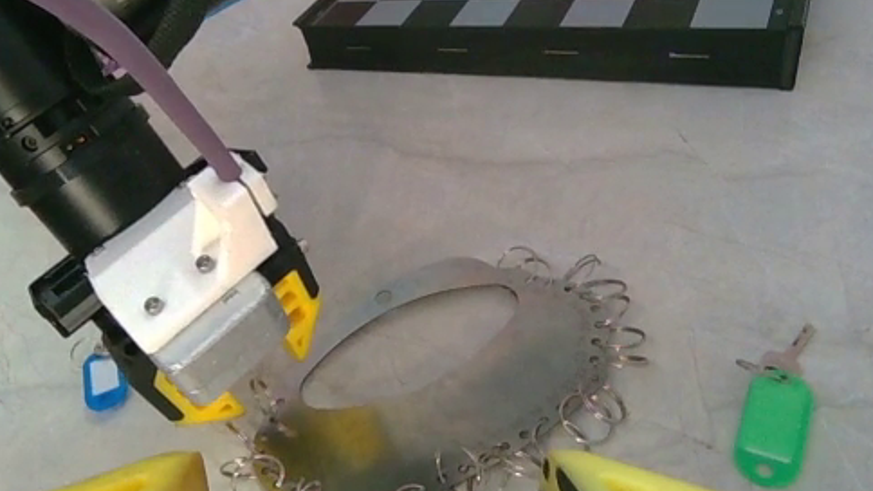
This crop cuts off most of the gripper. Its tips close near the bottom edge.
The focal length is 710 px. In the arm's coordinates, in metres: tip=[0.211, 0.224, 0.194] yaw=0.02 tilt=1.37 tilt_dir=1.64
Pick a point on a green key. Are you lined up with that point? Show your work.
Green key: at (776, 417)
Where the gripper would land if lowered straight down: below the image
Gap right in the image ≈ 0.118 m
Gap up in the image ≈ 0.114 m
Image right, in the arm's axes = (cos(yaw), sin(yaw)) = (cos(0.02), sin(0.02)) = (1.000, 0.020)
Image up, in the arm's axes = (-sin(yaw), cos(yaw)) = (-0.020, 1.000)
Move = gap right × image right + gap up × image up = 0.118 × (1.000, 0.020) + 0.114 × (-0.020, 1.000) = (0.116, 0.116) m
Target = tip + move = (0.211, 0.224) + (0.116, 0.116) = (0.327, 0.340) m
Distance to move = √(0.116² + 0.116²) = 0.164 m
Lined up (within 0.02 m)? 0.164 ≥ 0.02, so no
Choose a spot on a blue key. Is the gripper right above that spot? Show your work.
Blue key: at (103, 383)
Where the gripper would land if lowered straight down: below the image
Gap right in the image ≈ -0.185 m
Gap up in the image ≈ 0.189 m
Image right, in the arm's axes = (cos(yaw), sin(yaw)) = (cos(0.02), sin(0.02)) = (1.000, 0.020)
Image up, in the arm's axes = (-sin(yaw), cos(yaw)) = (-0.020, 1.000)
Move = gap right × image right + gap up × image up = -0.185 × (1.000, 0.020) + 0.189 × (-0.020, 1.000) = (-0.189, 0.185) m
Target = tip + move = (0.211, 0.224) + (-0.189, 0.185) = (0.022, 0.409) m
Distance to move = √((-0.189)² + 0.185²) = 0.264 m
Lined up (within 0.02 m)? 0.264 ≥ 0.02, so no
